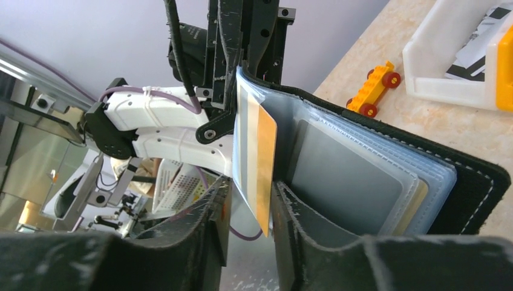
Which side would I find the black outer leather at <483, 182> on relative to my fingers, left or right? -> right
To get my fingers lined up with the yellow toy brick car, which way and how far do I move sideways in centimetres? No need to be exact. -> right by 22 centimetres
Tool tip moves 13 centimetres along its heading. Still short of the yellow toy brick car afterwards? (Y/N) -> Y
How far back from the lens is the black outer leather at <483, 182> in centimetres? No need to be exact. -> approximately 8 centimetres
